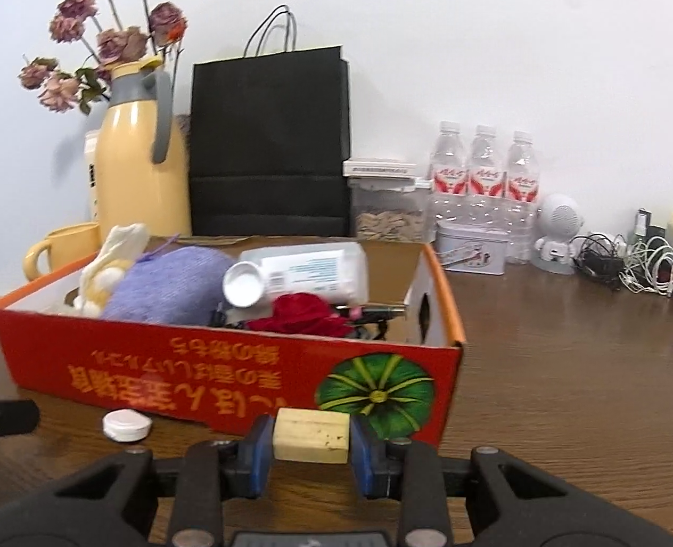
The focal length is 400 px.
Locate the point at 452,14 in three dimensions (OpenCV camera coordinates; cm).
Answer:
(20.5, -45.9, 56.4)

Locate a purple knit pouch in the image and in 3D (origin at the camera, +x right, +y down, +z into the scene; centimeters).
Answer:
(172, 288), at (-10.7, 0.8, 24.5)

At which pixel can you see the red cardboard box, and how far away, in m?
[215,372], 0.194 m

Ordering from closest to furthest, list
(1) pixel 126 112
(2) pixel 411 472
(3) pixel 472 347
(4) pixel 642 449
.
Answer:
(2) pixel 411 472, (4) pixel 642 449, (3) pixel 472 347, (1) pixel 126 112

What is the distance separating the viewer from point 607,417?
0.734 ft

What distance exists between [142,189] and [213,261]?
0.286 metres

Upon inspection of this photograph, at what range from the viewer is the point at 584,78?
55.2 centimetres

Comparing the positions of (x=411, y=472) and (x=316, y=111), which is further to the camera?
(x=316, y=111)

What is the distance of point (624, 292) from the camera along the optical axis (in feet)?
1.709

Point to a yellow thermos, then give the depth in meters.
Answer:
(134,158), 0.460 meters

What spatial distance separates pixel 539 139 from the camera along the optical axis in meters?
0.604

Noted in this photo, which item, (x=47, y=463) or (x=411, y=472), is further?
(x=47, y=463)

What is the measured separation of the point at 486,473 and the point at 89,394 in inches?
9.69

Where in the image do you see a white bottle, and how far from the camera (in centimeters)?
[304, 271], 25.7 centimeters

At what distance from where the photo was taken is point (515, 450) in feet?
0.655

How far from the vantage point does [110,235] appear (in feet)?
0.917

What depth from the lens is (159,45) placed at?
19.32 inches

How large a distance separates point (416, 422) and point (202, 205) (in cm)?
53.4

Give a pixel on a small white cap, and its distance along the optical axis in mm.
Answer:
(127, 425), 192 mm

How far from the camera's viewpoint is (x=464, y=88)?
0.603m

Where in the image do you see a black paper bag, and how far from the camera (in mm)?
(269, 143), 576 mm

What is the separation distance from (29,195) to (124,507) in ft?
3.525

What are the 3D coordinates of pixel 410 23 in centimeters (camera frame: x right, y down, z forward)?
(13.2, -44.0, 58.2)
